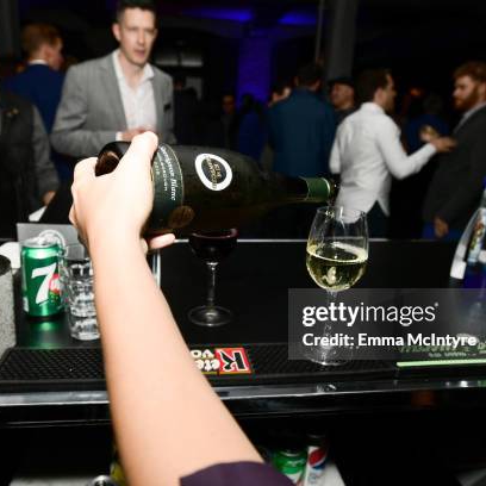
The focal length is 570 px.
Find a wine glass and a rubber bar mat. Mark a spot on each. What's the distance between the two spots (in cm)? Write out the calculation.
Wine glass: at (335, 263), depth ≈ 77.8 cm
Rubber bar mat: at (205, 357), depth ≈ 73.6 cm
Difference in the image plane ≈ 21.3 cm
Depth difference = 77.8 - 73.6 = 4.2 cm
Distance = sqrt(difference in the image plane^2 + depth difference^2) = sqrt(21.3^2 + 4.2^2) = 21.7 cm
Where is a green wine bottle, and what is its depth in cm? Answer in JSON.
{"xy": [213, 187], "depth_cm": 73.1}
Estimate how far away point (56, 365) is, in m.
0.710
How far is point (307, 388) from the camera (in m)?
0.709
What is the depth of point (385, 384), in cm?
72.8
